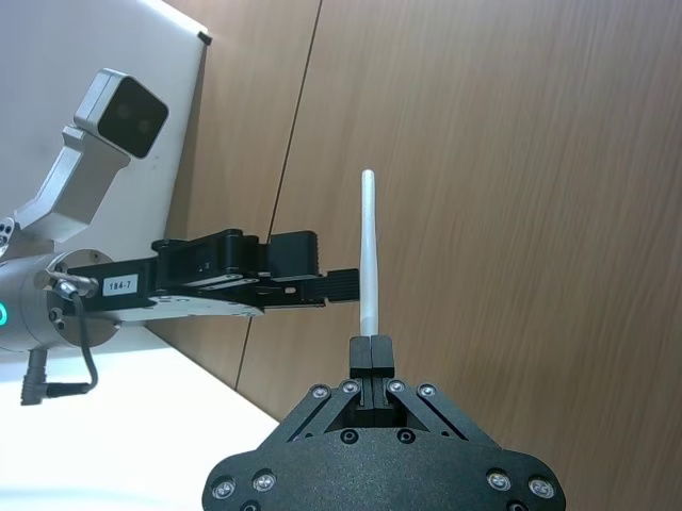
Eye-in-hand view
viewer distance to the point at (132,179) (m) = 0.890
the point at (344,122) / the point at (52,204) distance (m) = 0.454
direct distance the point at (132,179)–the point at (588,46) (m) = 0.844
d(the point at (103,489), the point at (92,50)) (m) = 0.743
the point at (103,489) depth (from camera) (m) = 0.455
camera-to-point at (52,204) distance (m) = 0.248
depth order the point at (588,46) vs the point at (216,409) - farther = point at (216,409)
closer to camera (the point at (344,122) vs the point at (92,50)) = point at (344,122)
